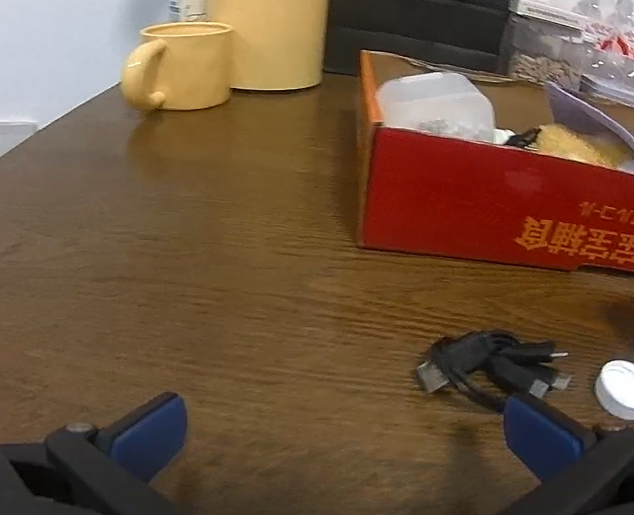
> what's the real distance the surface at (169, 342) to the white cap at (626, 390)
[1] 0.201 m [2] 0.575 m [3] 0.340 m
[1] 0.201 m
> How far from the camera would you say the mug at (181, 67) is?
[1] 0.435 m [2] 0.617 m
[1] 0.435 m
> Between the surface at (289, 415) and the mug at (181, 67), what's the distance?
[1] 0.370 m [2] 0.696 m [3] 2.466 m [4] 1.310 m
[1] 0.370 m
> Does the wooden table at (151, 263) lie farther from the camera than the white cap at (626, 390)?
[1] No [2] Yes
[2] Yes
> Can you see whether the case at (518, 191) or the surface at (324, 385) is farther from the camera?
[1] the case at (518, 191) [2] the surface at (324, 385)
[1] the case at (518, 191)
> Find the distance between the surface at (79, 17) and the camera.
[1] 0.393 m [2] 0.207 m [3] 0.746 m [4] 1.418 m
[3] 0.746 m
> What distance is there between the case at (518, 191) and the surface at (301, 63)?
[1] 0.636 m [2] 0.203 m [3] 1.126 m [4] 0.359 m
[4] 0.359 m
